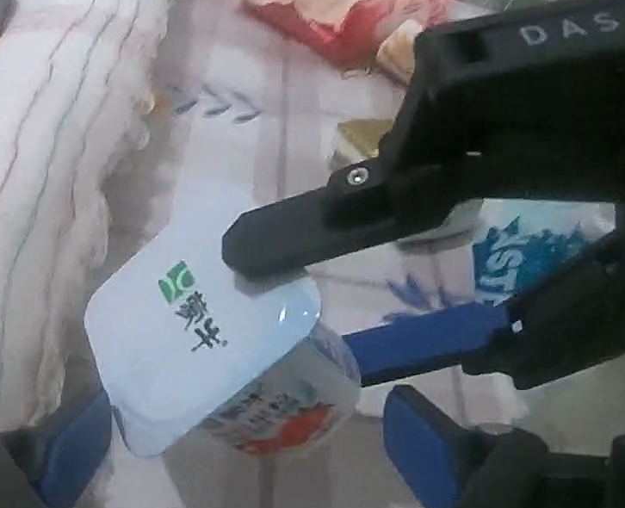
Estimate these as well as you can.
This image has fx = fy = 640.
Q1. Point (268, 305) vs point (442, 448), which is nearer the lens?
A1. Point (442, 448).

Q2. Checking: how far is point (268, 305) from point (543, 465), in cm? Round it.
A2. 8 cm.

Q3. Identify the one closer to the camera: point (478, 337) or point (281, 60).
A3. Point (478, 337).

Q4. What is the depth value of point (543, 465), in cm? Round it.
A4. 9 cm.

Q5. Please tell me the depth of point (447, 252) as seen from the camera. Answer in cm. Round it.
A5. 33 cm.

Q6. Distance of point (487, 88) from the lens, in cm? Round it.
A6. 11 cm.

